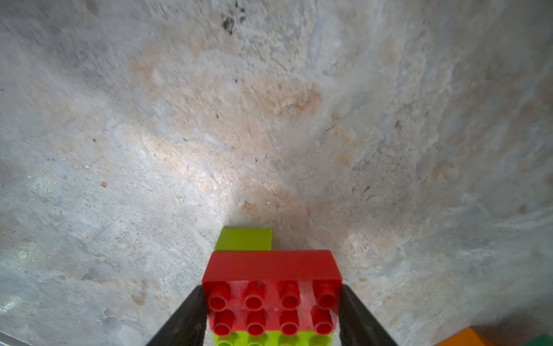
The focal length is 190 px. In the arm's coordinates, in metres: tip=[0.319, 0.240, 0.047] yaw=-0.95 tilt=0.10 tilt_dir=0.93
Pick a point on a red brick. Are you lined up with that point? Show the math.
Red brick: pixel (271, 267)
Going straight down, the gripper lands at: (269, 293)
Error right in the image ≈ 0.000 m
Error up in the image ≈ 0.016 m
Image right, in the arm's axes = (cos(yaw), sin(yaw)) = (cos(-0.95), sin(-0.95)) = (0.582, -0.813)
Image up, in the arm's axes = (-sin(yaw), cos(yaw)) = (0.813, 0.582)
Move = error right * image right + error up * image up = 0.000 * (0.582, -0.813) + 0.016 * (0.813, 0.582) = (0.013, 0.009) m
New position = tip + move = (0.319, 0.240) + (0.013, 0.009) = (0.332, 0.249) m
Distance to move = sqrt(0.013^2 + 0.009^2) = 0.016 m
Lined up (within 0.02 m)? 0.016 < 0.02, so yes
